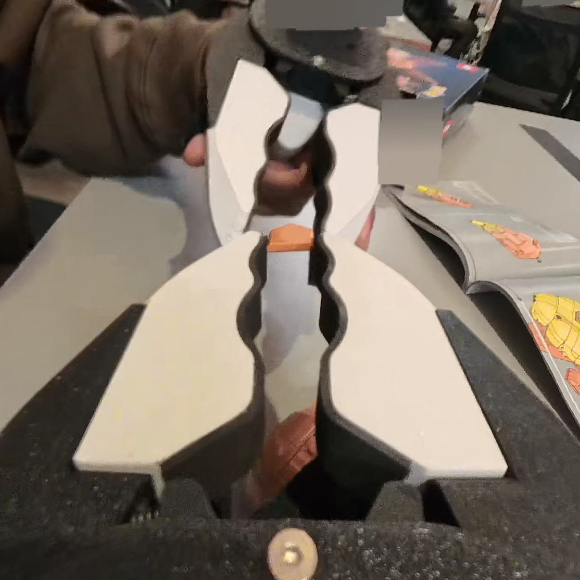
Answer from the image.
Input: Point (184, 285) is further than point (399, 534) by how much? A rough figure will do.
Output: approximately 5 cm
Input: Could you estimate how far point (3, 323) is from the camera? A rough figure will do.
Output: approximately 24 cm
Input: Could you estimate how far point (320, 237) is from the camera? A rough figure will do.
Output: approximately 12 cm
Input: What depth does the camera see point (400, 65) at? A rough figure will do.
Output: approximately 56 cm
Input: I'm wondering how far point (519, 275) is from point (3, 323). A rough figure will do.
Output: approximately 37 cm
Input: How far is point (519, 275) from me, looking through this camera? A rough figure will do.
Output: approximately 34 cm
